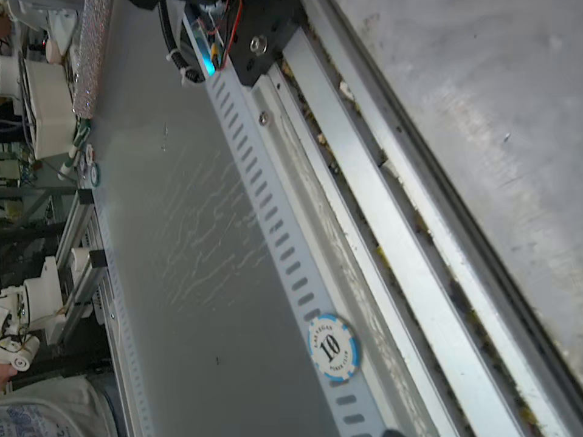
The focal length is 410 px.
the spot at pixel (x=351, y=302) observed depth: 11.1 in
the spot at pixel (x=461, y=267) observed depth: 9.3 in
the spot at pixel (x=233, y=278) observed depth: 14.7 in
